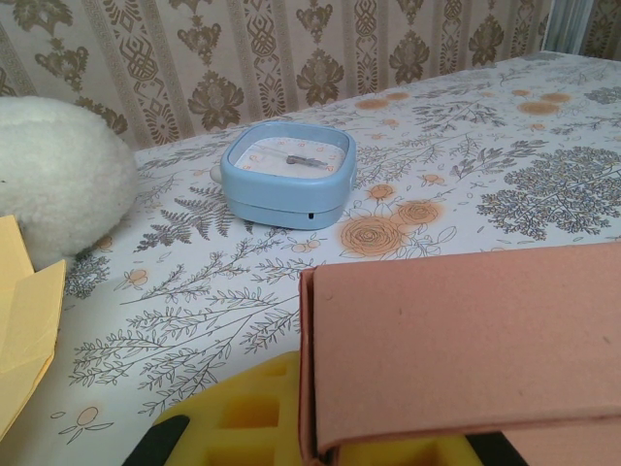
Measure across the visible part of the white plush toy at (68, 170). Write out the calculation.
Actual size: about 10.0 cm
Edges: (68, 103), (68, 262)
Size in pixels = 262 - 103 = 159 px
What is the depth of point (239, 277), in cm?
23.1
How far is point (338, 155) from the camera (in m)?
0.28
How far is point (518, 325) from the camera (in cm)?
5.8
